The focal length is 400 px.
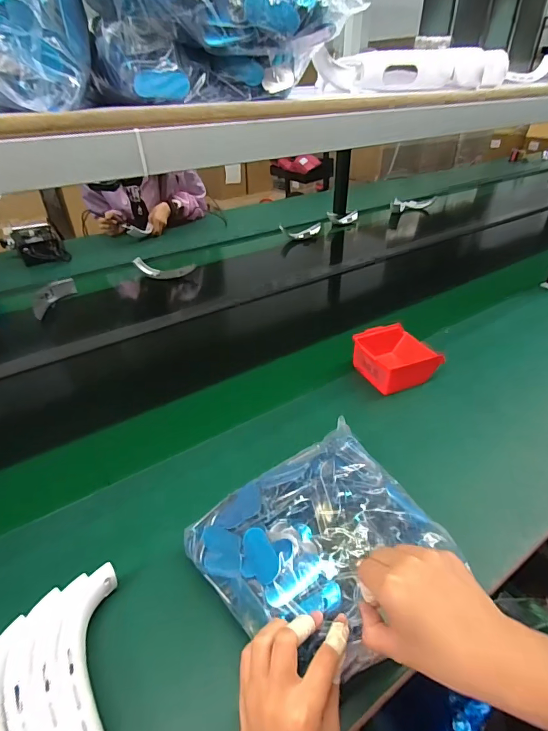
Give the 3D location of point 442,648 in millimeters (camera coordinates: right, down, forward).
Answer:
(111, 186, 260)

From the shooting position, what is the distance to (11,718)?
12.74 inches

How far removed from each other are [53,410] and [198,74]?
178.6 cm

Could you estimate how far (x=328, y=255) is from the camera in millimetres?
1695

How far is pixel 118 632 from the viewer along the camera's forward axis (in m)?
0.420

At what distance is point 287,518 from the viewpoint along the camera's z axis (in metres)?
0.403

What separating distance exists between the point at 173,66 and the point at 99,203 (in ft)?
4.148

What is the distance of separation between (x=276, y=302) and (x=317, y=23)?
5.171ft

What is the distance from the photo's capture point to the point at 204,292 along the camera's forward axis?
67.26 inches

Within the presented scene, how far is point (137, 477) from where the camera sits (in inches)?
21.58

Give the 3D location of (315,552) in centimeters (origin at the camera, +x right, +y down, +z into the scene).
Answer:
(3.9, 17.3, 36.6)

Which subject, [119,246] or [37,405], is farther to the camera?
[37,405]

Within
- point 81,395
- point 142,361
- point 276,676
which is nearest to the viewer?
point 276,676

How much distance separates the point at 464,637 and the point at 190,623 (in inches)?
12.24

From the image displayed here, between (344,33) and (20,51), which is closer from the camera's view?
(20,51)

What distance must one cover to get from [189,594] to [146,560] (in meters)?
0.065

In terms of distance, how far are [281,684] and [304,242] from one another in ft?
4.333

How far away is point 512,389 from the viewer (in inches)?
27.34

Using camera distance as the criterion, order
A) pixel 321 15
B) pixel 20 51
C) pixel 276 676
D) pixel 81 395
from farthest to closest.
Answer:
pixel 81 395
pixel 321 15
pixel 20 51
pixel 276 676

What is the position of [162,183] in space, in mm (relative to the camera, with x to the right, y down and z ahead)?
(-413, -676, 1468)

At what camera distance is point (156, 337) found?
90.64 inches

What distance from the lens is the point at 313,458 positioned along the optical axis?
0.476 meters

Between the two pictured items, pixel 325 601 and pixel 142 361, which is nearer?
pixel 325 601
